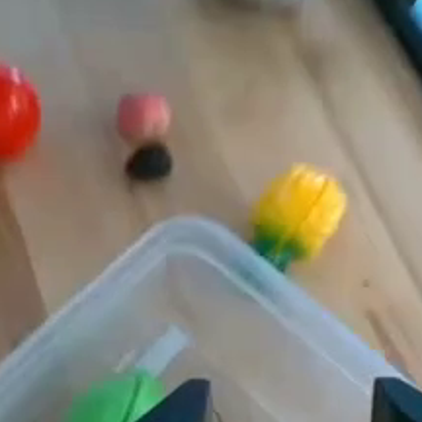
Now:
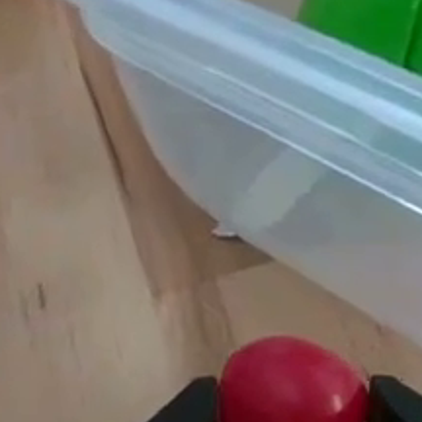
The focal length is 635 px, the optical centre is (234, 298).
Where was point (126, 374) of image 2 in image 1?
out of view
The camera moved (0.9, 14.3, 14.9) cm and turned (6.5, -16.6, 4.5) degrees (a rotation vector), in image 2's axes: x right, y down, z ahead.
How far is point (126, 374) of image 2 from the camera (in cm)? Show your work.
Same point in image 1: out of view, so can't triangulate
Depth ≈ 12.9 cm
